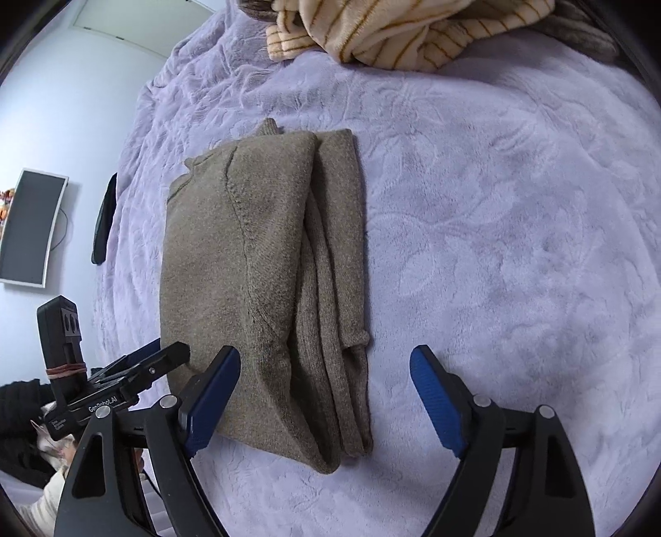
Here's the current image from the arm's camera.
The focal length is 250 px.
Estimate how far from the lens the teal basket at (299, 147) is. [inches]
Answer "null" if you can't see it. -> null
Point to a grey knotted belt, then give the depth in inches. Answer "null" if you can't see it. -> null
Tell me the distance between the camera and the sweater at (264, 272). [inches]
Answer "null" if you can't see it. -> Maybe 6.1 inches.
